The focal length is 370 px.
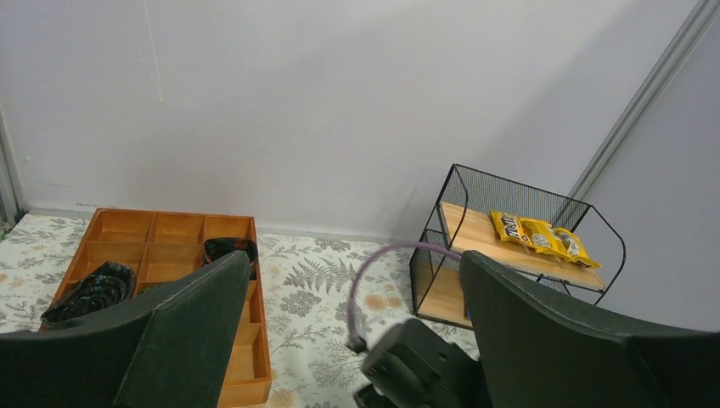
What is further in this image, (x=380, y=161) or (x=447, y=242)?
(x=380, y=161)

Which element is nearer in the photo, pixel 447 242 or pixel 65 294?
pixel 65 294

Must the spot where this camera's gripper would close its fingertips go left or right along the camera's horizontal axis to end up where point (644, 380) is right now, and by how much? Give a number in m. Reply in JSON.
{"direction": "right", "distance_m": 0.046}

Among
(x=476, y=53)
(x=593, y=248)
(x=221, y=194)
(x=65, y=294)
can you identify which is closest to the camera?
(x=65, y=294)

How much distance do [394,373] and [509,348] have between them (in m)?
0.222

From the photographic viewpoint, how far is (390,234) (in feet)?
2.873

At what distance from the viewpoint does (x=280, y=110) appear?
648mm

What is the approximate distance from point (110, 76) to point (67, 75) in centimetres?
5.7

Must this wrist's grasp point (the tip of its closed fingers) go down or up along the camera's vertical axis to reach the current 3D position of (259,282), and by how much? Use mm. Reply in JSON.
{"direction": "down", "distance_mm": 98}

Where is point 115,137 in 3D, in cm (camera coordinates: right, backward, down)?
(-41.6, -61.1, -12.0)

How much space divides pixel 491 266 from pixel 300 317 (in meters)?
0.528

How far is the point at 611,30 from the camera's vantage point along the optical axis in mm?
706

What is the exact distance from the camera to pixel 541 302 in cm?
8.9

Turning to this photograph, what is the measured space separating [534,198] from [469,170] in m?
0.147

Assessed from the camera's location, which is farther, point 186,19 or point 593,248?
point 593,248

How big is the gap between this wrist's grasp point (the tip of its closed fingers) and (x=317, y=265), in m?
0.584

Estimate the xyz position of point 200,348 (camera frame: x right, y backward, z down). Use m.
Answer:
(-0.045, -0.101, 0.039)

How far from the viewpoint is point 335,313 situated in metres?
0.630

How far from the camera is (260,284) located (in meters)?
0.571

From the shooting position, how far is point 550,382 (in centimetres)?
8.2

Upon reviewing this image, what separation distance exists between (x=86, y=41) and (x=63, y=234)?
1.029ft

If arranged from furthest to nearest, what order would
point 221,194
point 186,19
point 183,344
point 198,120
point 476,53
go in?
1. point 221,194
2. point 476,53
3. point 198,120
4. point 186,19
5. point 183,344

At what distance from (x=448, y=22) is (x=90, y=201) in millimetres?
721

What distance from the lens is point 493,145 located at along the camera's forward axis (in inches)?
31.54

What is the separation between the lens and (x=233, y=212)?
745 mm

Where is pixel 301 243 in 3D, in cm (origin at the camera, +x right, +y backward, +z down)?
(-12.5, -75.9, 7.3)

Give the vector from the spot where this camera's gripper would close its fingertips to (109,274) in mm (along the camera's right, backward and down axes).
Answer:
(-335, -334, 71)
